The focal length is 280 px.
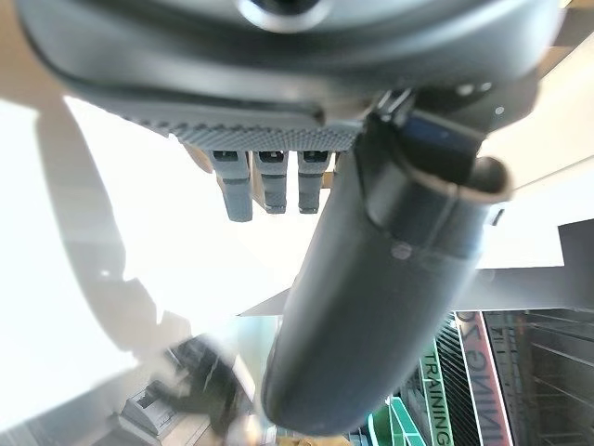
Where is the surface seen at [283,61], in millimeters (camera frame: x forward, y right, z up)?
(45, -4, 27)

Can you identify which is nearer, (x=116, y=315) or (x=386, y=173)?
(x=386, y=173)

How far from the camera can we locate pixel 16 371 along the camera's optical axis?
78 millimetres

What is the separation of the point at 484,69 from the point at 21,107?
0.482ft

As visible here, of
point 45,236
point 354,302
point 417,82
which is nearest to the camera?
point 417,82

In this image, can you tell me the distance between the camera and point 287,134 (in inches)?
2.76

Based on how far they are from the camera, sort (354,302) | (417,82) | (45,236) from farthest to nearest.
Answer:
(45,236), (354,302), (417,82)

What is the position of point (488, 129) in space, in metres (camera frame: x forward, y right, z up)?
(0.054, 0.035, 0.020)

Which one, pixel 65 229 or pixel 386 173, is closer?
pixel 386 173

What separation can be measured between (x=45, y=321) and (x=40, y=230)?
0.030 metres

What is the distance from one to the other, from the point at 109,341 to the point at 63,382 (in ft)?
0.056

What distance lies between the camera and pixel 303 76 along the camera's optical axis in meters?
0.047

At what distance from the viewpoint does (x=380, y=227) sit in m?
0.060

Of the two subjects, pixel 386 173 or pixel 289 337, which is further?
pixel 289 337

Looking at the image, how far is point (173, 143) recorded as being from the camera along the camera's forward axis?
0.167 metres

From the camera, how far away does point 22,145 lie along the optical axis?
0.348 feet

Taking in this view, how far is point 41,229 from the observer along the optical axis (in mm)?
95

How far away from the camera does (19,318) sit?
82 millimetres

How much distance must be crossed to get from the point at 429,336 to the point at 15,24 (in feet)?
0.505

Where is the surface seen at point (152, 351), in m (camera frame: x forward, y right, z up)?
(0.124, -0.067, -0.050)

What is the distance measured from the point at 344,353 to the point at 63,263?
0.096m

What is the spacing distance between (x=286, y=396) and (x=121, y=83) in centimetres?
9.4

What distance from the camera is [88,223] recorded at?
10.4cm
